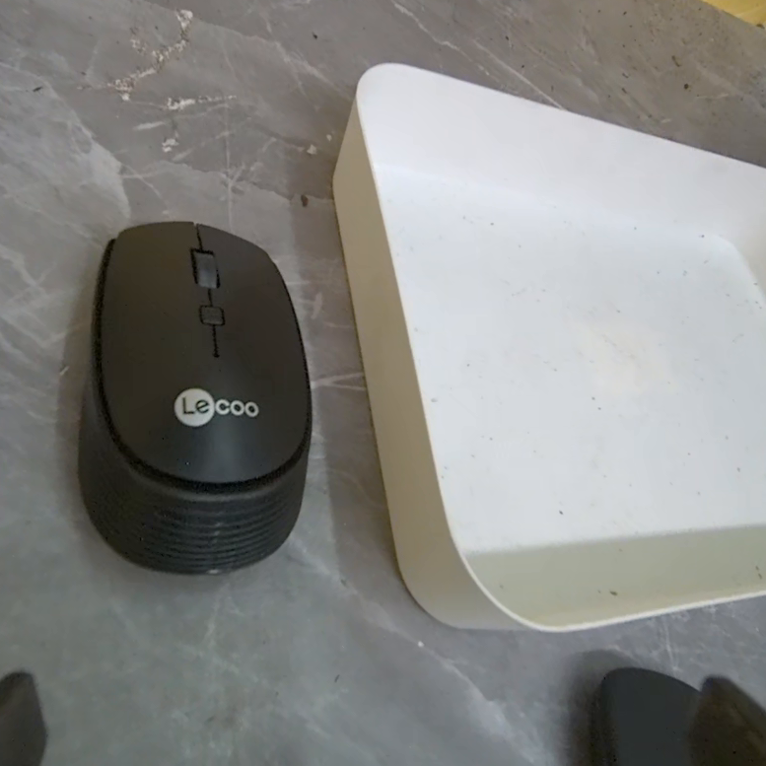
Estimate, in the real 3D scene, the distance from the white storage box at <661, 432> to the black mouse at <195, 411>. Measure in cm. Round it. Roughly 20 centimetres
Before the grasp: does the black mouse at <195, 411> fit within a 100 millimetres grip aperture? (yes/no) Yes
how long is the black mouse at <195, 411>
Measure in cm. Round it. Roughly 10 centimetres
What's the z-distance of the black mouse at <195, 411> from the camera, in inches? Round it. Roughly 6 inches
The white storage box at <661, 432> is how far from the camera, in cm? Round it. Roughly 27 centimetres
